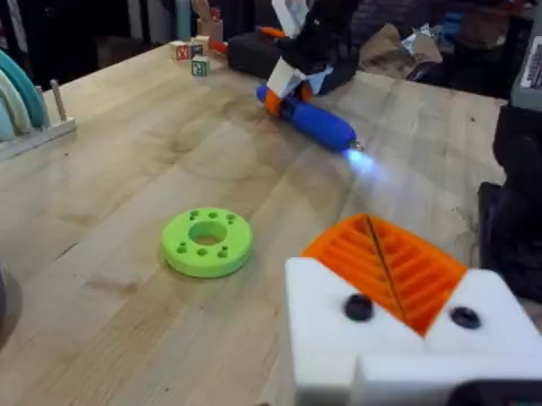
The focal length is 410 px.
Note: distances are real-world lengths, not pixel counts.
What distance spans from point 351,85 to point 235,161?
1.342ft

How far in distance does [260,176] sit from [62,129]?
29.0 centimetres

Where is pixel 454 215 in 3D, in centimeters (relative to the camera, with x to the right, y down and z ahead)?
(22.4, 1.6, 50.3)

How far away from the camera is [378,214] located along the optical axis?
0.491m

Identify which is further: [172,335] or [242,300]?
[242,300]

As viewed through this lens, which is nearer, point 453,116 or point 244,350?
point 244,350

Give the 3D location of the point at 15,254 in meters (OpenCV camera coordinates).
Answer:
(-0.242, 0.049, 0.386)

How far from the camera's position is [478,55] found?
5.887ft

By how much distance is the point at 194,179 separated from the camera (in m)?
0.515

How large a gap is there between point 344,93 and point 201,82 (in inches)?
11.03

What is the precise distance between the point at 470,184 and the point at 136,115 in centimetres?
50.8

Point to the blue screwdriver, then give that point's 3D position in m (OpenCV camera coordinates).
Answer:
(318,122), at (0.072, -0.120, 0.615)

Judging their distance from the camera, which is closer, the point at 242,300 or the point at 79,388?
the point at 79,388

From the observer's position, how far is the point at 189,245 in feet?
1.272

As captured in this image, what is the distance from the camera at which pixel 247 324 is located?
0.344 metres

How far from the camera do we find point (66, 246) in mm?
401

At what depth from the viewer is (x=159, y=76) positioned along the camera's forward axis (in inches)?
31.48

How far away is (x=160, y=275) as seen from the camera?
0.381 metres
